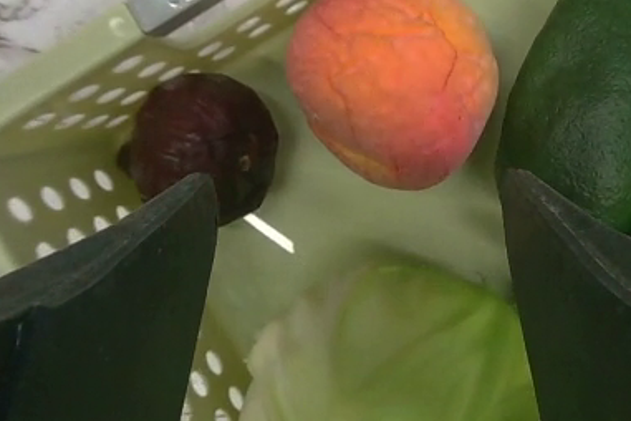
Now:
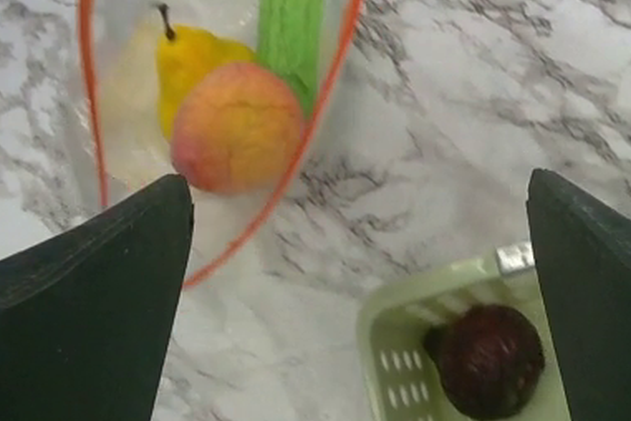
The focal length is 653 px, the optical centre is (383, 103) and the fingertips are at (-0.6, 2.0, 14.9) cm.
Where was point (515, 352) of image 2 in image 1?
[226, 123]
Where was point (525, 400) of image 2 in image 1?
[264, 185]
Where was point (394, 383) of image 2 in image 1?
[59, 228]
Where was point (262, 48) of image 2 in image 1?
out of view
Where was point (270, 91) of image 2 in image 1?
out of view
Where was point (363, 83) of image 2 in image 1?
out of view
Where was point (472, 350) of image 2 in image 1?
[166, 137]
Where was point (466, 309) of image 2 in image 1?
[143, 94]
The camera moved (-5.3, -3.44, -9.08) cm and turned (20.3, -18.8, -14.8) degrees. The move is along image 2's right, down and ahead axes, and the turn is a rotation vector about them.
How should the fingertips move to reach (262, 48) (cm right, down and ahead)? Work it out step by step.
In image 1: out of view, so can't triangulate
Depth ~ 37.5 cm
Right of the camera = (x - centre x) * depth / focal length = (262 - 383) * 37.5 / 653 = -6.9 cm
Down from the camera = (y - centre y) * depth / focal length = (48 - 103) * 37.5 / 653 = -3.2 cm
Offset = (right, down, depth) - fingertips = (-6.9, -3.2, 37.5) - (-0.6, 2.0, 14.9) = (-6.3, -5.2, 22.6) cm
Between the fingers? no
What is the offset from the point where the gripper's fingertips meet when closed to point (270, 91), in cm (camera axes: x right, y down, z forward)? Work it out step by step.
In image 1: out of view, so can't triangulate
Depth ~ 32.1 cm
Right of the camera = (x - centre x) * depth / focal length = (270 - 383) * 32.1 / 653 = -5.6 cm
Down from the camera = (y - centre y) * depth / focal length = (91 - 103) * 32.1 / 653 = -0.6 cm
Offset = (right, down, depth) - fingertips = (-5.6, -0.6, 32.1) - (-0.6, 2.0, 14.9) = (-5.0, -2.6, 17.2) cm
Between the fingers? no
